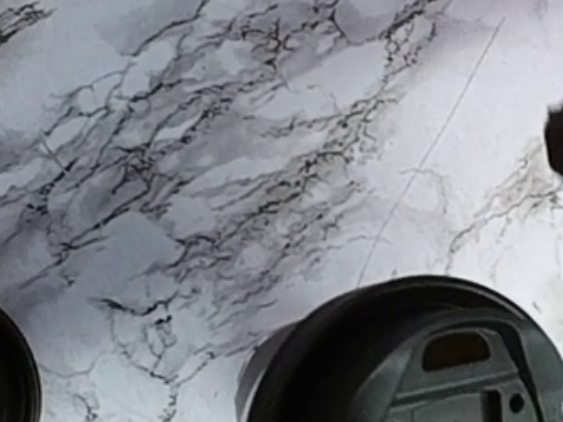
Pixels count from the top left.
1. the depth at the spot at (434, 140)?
26.8 centimeters
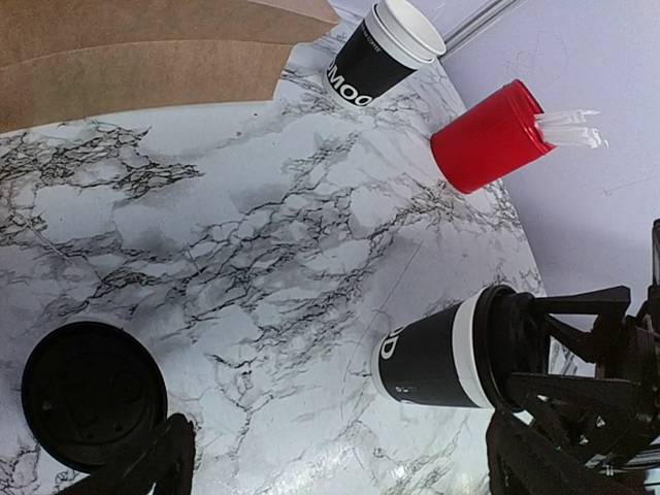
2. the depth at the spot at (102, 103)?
20.0 centimeters
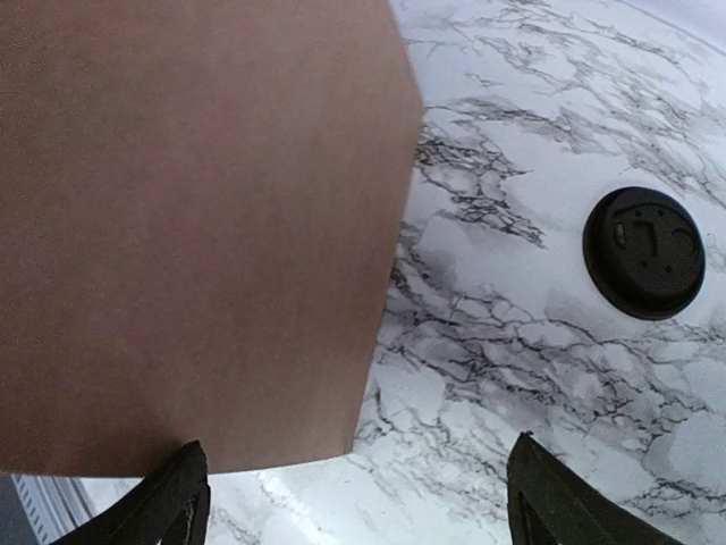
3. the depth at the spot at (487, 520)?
17.6 centimeters
